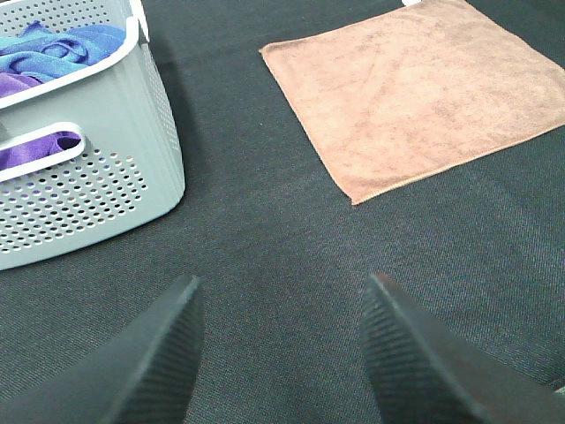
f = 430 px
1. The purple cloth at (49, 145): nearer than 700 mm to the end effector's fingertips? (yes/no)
Yes.
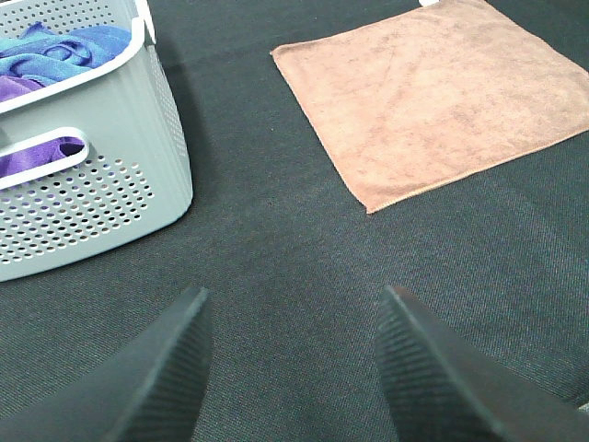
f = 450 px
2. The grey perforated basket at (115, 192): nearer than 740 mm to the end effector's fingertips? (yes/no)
Yes.
